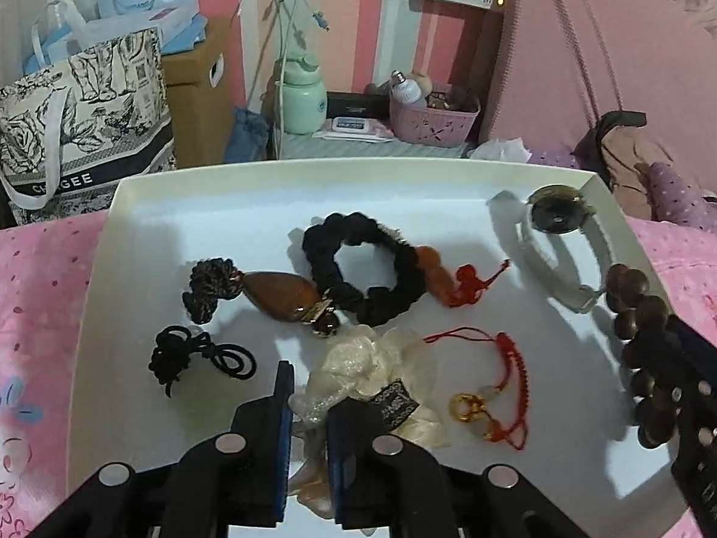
[request] With image x growing to the right, if the target is the white-strapped watch and the gripper is at the black scrunchie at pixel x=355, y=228, is the error (target x minus gripper x) negative or positive? Format: JSON
[reply] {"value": "positive"}
[request] If the arm slides the black scrunchie to the left in the image, does that move it away from or toward the white-strapped watch? Format: JSON
[reply] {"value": "away from"}
